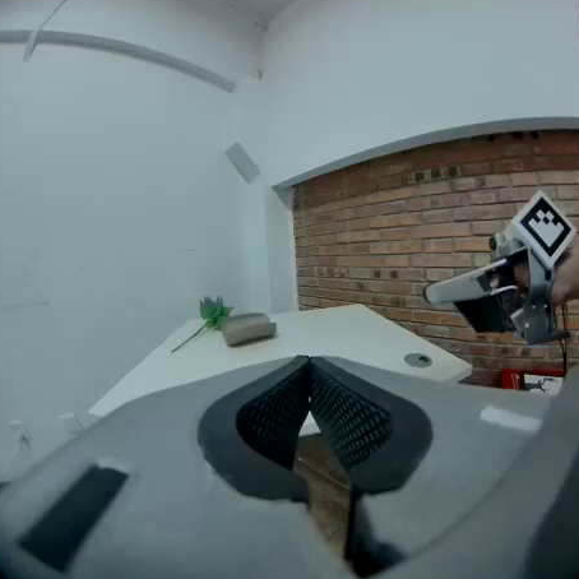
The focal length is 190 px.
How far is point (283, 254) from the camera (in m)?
1.12
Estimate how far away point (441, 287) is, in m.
0.18
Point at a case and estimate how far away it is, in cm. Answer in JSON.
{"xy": [248, 328], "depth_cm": 53.6}
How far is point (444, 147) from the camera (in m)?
0.61
